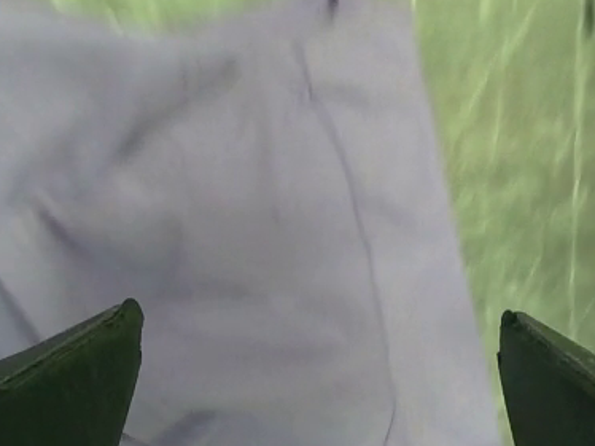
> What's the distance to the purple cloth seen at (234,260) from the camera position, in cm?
Around 28.7 centimeters.
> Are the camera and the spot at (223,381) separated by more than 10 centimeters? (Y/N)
Y
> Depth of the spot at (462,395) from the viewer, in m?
Approximately 0.340 meters.
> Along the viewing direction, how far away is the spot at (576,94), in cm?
Estimated at 41.6 centimeters.
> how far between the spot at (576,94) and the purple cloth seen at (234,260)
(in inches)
About 10.8 inches.
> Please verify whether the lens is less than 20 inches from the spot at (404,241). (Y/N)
Y
